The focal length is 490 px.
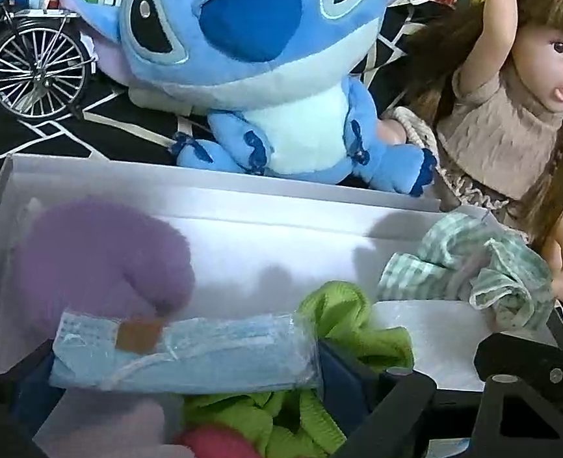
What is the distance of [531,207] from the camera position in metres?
0.349

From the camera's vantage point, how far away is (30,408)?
9.7 centimetres

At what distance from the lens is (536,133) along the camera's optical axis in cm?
32.0

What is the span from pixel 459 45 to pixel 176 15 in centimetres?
21.5

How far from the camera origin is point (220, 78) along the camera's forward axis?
0.234 metres

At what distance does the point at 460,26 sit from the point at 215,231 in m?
0.233

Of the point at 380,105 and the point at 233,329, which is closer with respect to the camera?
the point at 233,329

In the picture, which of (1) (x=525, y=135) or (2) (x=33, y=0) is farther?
(1) (x=525, y=135)

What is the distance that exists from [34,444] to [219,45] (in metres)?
0.197

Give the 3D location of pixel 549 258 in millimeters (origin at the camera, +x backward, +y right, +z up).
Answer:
(-348, 218, -23)

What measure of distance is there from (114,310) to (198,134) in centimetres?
18.1

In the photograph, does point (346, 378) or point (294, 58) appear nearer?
point (346, 378)

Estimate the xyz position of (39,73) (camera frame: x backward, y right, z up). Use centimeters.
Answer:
(-27.0, -15.0, 10.1)

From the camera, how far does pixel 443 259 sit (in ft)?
0.773

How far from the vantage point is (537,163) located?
33.6 centimetres

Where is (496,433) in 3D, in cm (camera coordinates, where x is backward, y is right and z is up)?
(-7.0, 3.7, -3.3)

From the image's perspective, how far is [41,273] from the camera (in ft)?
0.544

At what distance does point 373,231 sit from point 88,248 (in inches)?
6.64

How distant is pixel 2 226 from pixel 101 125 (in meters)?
0.144

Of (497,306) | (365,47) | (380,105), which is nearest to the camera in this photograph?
(497,306)

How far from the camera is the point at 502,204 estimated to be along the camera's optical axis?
353mm

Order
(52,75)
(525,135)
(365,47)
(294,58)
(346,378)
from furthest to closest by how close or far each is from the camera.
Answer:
(525,135) > (52,75) > (365,47) > (294,58) > (346,378)

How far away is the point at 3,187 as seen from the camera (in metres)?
0.188
